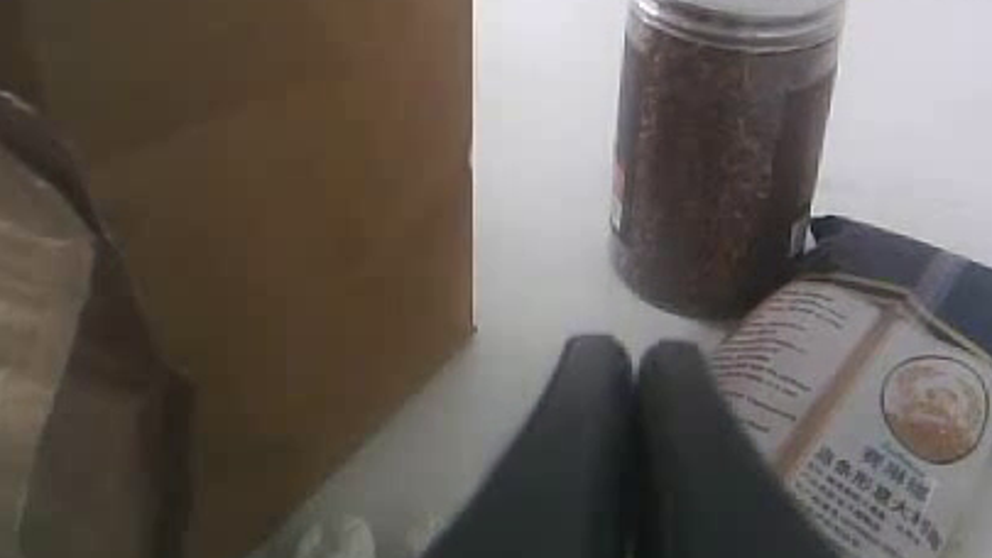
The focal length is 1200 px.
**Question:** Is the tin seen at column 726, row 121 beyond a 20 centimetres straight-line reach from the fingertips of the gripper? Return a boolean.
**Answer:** True

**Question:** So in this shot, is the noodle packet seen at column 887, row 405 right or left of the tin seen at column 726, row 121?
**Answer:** right

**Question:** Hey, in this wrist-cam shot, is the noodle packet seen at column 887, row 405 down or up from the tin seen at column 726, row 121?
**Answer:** down

